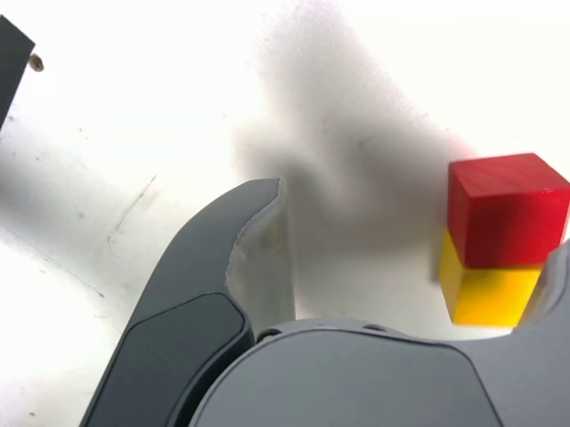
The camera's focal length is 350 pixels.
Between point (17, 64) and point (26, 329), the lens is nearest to point (17, 64).
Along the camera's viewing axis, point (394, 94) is 17 centimetres out.
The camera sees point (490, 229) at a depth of 16 centimetres.
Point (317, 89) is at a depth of 17 centimetres.
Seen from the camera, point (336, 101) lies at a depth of 18 centimetres.
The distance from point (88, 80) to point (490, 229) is 22 centimetres.
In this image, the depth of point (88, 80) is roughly 19 centimetres.
